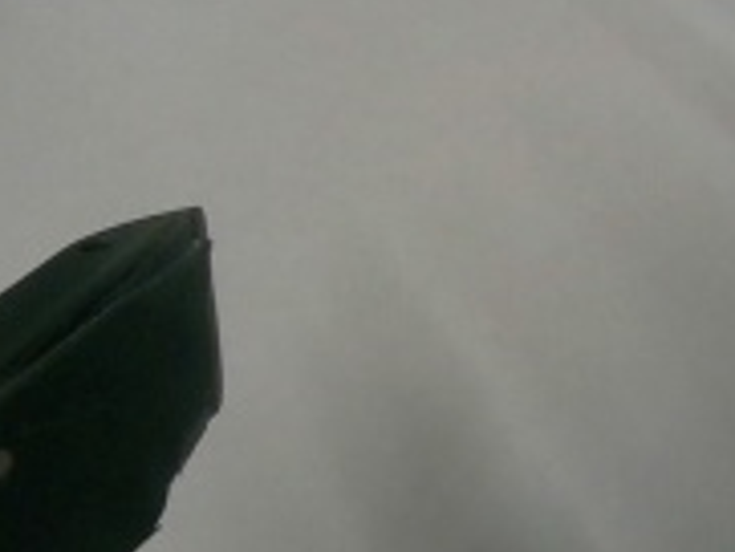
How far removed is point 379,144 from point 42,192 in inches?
2.76

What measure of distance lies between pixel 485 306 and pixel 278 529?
4.8 centimetres

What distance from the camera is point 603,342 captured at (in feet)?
0.473

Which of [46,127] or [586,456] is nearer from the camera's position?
[586,456]

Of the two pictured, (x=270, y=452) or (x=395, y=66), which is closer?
(x=270, y=452)

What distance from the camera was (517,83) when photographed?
18.1 centimetres

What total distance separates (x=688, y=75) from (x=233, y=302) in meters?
0.100

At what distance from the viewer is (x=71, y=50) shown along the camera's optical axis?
222 millimetres

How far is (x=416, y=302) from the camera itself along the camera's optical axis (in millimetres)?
159

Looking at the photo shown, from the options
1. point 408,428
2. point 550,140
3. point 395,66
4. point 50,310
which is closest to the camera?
point 50,310

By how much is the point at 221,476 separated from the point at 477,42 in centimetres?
10.3

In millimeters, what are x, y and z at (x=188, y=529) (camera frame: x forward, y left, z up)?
(148, 26, -38)

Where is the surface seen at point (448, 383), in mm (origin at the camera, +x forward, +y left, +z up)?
(148, -14, -18)

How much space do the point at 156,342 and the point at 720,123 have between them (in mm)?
123

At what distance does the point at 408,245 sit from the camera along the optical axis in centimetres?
16.6

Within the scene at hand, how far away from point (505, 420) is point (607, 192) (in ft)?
0.158

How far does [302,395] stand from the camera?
0.508ft

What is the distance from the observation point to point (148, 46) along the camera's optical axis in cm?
21.6

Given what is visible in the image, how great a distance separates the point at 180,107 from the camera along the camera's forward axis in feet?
0.664

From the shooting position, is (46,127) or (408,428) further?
(46,127)

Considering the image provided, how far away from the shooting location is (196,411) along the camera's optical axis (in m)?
0.086

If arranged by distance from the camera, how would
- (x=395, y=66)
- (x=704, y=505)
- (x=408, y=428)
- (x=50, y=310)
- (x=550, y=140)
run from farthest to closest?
(x=395, y=66) > (x=550, y=140) > (x=408, y=428) > (x=704, y=505) > (x=50, y=310)

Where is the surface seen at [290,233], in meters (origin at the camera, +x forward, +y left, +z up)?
(0.175, 0.014, 0.008)
